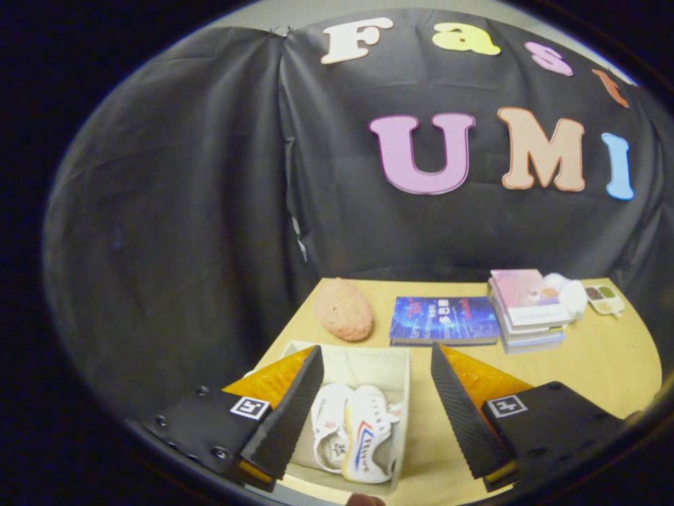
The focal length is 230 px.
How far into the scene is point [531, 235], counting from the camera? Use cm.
around 59.2 cm

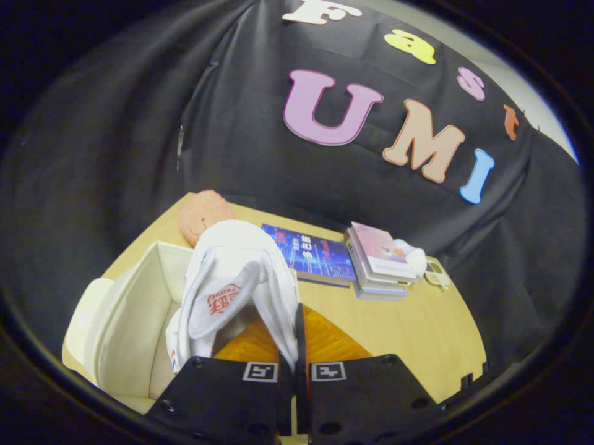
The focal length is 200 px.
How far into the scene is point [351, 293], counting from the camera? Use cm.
around 49.3 cm

